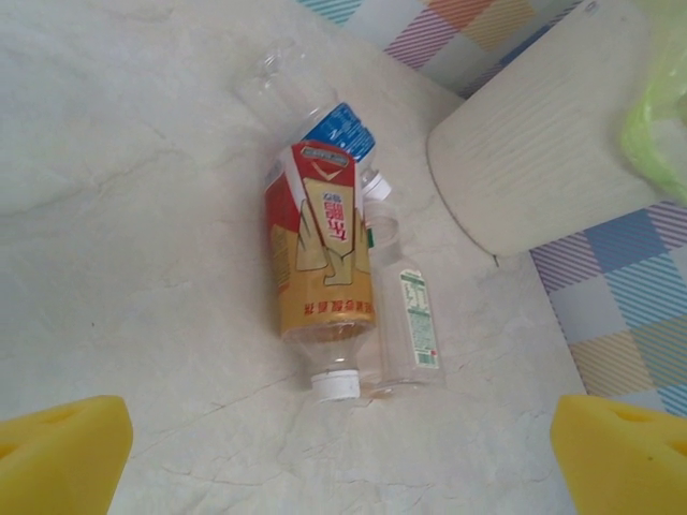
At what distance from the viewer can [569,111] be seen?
0.426 metres

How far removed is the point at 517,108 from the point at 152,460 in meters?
0.476

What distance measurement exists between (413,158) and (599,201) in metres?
0.218

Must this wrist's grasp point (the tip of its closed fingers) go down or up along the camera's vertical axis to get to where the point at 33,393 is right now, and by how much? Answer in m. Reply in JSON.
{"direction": "down", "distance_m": 0.028}

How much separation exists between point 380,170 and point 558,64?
0.213m

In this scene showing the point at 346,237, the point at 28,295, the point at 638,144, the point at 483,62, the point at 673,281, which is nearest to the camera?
the point at 28,295

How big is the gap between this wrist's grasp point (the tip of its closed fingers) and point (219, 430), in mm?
178

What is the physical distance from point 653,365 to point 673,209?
0.223m

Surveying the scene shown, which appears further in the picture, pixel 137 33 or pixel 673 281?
pixel 673 281

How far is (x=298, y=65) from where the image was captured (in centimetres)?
34.1

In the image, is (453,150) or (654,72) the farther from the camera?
(453,150)

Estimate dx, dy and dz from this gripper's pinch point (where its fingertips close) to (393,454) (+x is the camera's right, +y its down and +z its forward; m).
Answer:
(0.042, 0.115, 0.230)

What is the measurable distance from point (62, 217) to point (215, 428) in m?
0.147

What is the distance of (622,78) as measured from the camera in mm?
387

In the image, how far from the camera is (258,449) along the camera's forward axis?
10.01 inches

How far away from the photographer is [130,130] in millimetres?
284

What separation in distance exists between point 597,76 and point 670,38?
2.28 inches

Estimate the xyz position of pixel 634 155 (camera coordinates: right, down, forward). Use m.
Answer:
(0.284, -0.099, 0.398)

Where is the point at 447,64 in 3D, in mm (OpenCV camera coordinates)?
(183, -323, 697)

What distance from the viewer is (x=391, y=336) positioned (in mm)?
294

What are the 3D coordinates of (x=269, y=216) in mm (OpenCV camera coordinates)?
(-50, -32, 313)

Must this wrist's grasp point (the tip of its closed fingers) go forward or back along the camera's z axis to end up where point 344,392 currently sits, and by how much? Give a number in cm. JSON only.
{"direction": "forward", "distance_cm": 16.6}

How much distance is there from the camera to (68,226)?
0.233 m

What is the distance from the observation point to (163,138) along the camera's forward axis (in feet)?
0.983

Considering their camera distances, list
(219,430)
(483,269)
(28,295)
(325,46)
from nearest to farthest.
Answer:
(28,295) < (219,430) < (325,46) < (483,269)

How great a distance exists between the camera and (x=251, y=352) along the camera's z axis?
278 mm

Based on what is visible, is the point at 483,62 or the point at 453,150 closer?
the point at 453,150
